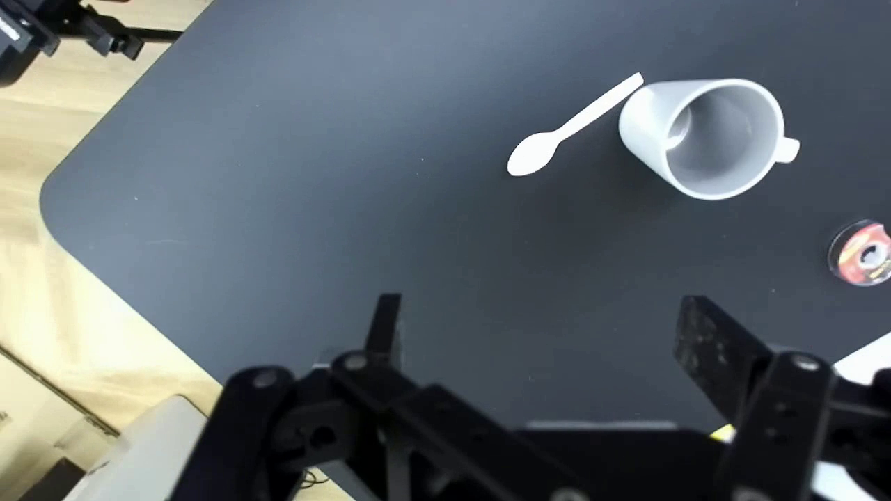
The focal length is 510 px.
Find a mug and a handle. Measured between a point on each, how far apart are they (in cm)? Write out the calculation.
Mug: pixel (700, 126), depth ≈ 46.6 cm
Handle: pixel (626, 88), depth ≈ 47.2 cm
Offset across the image ≈ 7.5 cm
Depth offset = 47.2 − 46.6 = 0.6 cm
Straight-line distance = √(offset across the image² + depth offset²) = √(7.5² + 0.6²) = 7.5 cm
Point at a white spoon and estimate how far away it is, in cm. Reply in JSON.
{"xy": [533, 152], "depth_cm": 49.3}
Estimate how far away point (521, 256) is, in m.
0.537
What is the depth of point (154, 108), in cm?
48.9
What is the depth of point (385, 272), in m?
0.549
